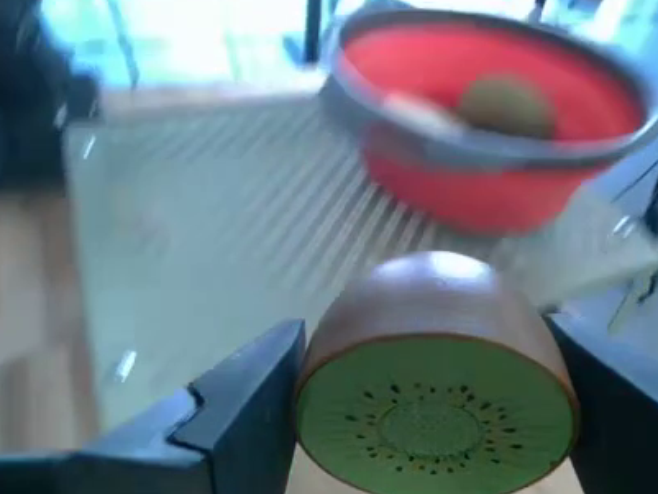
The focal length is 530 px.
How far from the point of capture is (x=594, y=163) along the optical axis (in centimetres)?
24.2

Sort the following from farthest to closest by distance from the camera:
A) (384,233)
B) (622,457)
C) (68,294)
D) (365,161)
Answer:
(68,294) → (365,161) → (384,233) → (622,457)

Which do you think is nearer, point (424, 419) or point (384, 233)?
point (424, 419)

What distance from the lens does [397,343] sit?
0.077m

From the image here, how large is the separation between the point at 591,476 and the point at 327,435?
0.143ft

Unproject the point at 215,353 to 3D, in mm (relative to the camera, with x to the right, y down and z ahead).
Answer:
(-49, 47, 239)

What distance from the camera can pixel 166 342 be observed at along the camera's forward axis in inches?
9.53

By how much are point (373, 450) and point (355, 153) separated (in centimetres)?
29.0

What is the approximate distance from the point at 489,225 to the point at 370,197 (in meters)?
0.077

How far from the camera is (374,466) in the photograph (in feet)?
0.312

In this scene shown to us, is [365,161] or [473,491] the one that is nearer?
[473,491]

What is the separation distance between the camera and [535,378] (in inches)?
3.04

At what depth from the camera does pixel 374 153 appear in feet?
1.010

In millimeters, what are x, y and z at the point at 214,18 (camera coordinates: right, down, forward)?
(-631, -1269, 3013)

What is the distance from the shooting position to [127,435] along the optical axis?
63 millimetres

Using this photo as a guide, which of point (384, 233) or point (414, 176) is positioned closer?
point (414, 176)

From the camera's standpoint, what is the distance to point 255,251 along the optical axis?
0.950ft

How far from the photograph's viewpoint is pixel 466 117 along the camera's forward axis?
344 millimetres

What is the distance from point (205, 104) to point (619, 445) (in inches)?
27.25

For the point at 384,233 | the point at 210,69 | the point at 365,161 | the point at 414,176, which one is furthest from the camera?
the point at 210,69

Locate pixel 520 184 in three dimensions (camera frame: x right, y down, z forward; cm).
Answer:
(9.5, -3.1, 25.4)

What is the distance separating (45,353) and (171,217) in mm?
187

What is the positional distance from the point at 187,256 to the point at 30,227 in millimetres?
301
